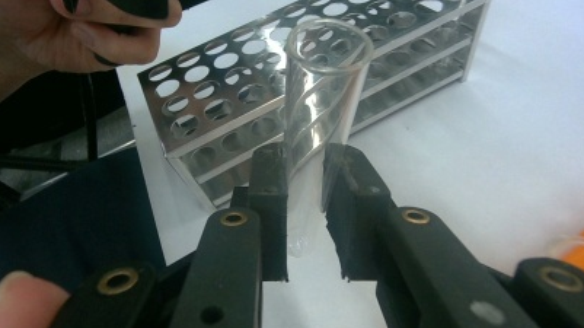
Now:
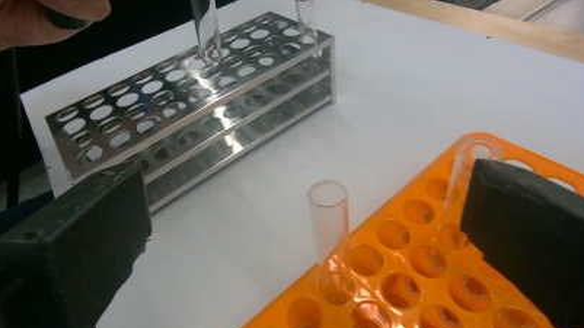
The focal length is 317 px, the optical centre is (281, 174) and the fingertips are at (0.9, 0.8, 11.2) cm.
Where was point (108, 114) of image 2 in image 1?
[205, 76]
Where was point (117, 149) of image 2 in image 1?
[215, 121]
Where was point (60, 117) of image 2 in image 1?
[152, 75]
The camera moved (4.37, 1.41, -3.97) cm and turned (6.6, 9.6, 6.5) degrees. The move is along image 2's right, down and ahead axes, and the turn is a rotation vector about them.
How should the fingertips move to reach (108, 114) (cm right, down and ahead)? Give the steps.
Same point in image 1: (205, 76)
Lens distortion: small
With the camera's turn undone = (205, 76) rotated by (-6.6, -9.6, -6.5) degrees = (140, 123)
Shift in x = 140 - 108 = 32 px
Pixels from centre = 140 - 281 = -141 px
Depth = (focal length · move right - pixels from centre · move ahead) / shift = (317 · 4.37 - (-141) · (-3.97)) / 32 = (1385.29 - 559.77) / 32 = 825.52 / 32 = 25.8 cm
Right of the camera = (x - centre x) · depth / focal length = (108 - 281) · 25.8 / 317 = -14.1 cm
Down from the camera = (y - centre y) · depth / focal length = (114 - 174) · 25.8 / 317 = -4.9 cm
From the fingertips = (right, down, depth) - fingertips = (-14.1, -4.9, 25.8) - (0.9, 0.8, 11.2) = (-15.0, -5.7, 14.6) cm
Would closing now pinch that exact spot? no
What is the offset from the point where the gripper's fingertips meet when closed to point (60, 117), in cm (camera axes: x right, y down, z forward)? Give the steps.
Same point in image 1: (152, 75)
Lens distortion: small, but there's too little parallax to triangulate reliably
Depth ≈ 26.6 cm
Right of the camera ≈ -18.7 cm
Down from the camera ≈ -4.8 cm
From the fingertips = (right, down, depth) - fingertips = (-18.7, -4.8, 26.6) - (0.9, 0.8, 11.2) = (-19.6, -5.6, 15.4) cm
Would closing now pinch that exact spot? no
